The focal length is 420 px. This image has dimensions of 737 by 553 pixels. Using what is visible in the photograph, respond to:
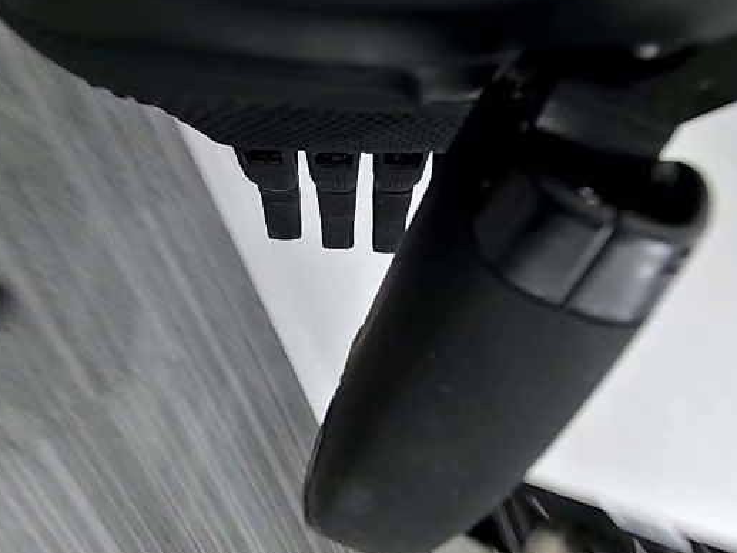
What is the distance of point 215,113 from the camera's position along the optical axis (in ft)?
0.240

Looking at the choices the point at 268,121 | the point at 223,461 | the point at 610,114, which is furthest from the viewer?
the point at 223,461

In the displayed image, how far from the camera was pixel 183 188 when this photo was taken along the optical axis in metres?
0.661

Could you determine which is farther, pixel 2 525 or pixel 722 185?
pixel 2 525

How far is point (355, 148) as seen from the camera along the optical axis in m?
0.095

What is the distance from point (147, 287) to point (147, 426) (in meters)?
0.203

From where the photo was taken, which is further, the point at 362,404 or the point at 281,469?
the point at 281,469

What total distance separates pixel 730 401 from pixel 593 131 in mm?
334

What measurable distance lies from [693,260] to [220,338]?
2.047 ft

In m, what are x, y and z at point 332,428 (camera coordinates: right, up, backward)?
(-0.006, -0.025, -0.071)

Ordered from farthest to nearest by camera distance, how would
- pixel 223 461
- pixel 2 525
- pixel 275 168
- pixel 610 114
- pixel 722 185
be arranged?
1. pixel 223 461
2. pixel 2 525
3. pixel 722 185
4. pixel 275 168
5. pixel 610 114

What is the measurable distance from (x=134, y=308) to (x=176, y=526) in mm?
333

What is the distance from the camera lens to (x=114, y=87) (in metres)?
0.057

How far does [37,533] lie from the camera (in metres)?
0.531

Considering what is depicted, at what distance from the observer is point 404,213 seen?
0.146 metres

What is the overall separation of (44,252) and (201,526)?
46.3cm

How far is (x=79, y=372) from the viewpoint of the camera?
567 millimetres

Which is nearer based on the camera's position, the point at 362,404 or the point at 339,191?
the point at 362,404

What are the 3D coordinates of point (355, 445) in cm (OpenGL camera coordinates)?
(-0.2, -2.6, -6.6)

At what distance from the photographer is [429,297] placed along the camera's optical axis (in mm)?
52

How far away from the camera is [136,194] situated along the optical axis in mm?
618

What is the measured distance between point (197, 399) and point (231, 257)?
9.16 inches

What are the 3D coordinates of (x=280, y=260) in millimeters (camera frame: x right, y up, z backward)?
(-130, 25, -627)
